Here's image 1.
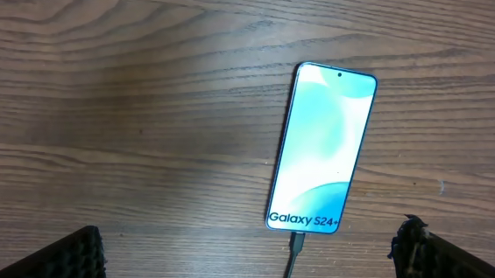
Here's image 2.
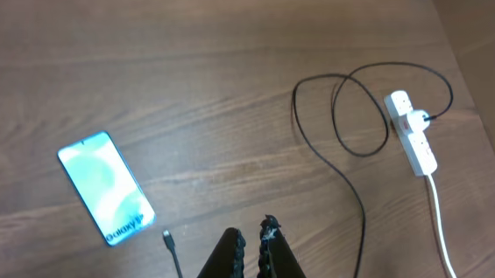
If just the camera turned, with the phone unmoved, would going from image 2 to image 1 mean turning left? Yes
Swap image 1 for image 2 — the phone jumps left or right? Left
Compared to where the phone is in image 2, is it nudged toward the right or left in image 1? Right
